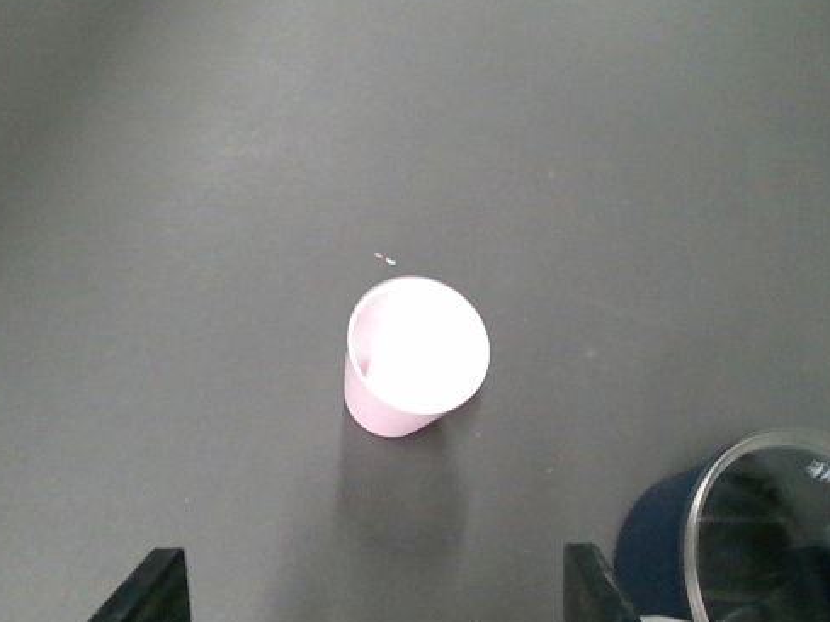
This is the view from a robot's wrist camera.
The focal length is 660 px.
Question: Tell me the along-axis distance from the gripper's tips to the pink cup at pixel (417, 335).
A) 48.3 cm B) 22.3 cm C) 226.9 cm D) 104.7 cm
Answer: B

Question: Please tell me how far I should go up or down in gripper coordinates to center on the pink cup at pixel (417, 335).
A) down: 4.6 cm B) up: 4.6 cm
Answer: B

